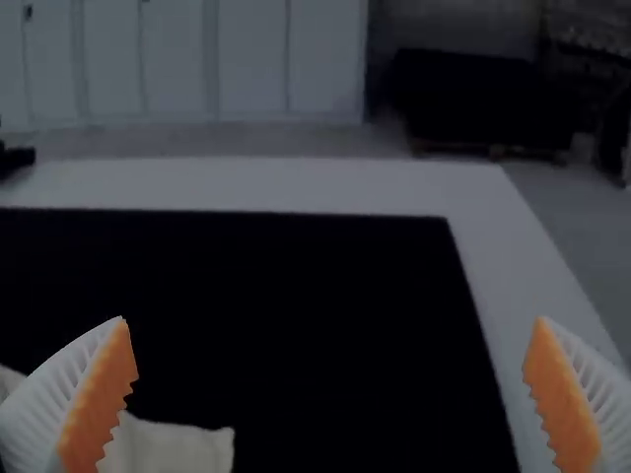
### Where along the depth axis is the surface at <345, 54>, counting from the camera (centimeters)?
330.4

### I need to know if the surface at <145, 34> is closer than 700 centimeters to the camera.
Yes.

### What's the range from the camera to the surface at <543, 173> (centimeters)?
294.6

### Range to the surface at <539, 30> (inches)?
140.7

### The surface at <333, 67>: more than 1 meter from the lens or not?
Yes.

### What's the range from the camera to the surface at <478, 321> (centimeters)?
61.9

